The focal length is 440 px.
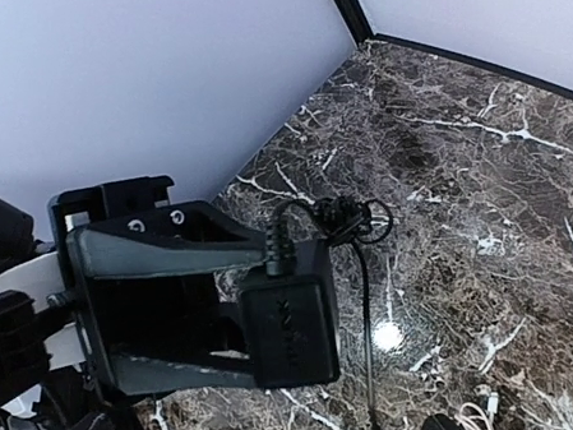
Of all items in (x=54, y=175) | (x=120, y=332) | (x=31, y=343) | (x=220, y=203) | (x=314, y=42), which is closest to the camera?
(x=31, y=343)

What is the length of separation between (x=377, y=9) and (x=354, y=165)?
12.94 inches

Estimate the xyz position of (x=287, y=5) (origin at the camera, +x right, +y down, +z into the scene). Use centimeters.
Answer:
(0.5, -35.6, 68.8)

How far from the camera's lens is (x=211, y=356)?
0.152 m

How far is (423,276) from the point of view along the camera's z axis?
46.9cm

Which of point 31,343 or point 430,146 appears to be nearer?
point 31,343

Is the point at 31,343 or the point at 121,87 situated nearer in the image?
the point at 31,343

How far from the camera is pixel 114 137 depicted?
60.4cm

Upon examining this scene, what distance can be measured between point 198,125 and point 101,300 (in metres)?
0.558

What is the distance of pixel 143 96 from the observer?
0.606 m

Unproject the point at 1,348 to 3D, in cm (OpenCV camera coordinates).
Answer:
(-9.6, 4.5, 12.2)

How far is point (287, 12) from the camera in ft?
2.275

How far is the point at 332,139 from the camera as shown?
2.122ft

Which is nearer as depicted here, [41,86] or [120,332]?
[120,332]

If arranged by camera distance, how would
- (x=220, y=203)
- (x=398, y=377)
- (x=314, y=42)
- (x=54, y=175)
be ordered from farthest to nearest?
(x=314, y=42)
(x=220, y=203)
(x=54, y=175)
(x=398, y=377)

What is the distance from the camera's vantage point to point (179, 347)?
6.74 inches

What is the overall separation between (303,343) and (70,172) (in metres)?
0.570

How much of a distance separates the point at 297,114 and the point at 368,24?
24.1 cm

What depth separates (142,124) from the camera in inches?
24.55

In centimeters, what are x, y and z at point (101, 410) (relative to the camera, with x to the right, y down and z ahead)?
(-26.3, 28.0, 54.5)

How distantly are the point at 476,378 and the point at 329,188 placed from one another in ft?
1.046

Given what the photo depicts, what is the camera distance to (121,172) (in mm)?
635

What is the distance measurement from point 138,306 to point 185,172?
557 mm
